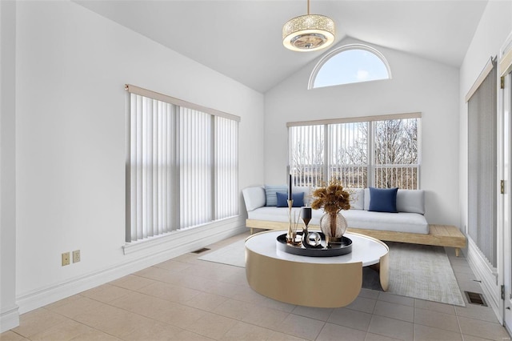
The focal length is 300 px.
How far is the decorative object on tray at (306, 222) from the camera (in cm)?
278.3
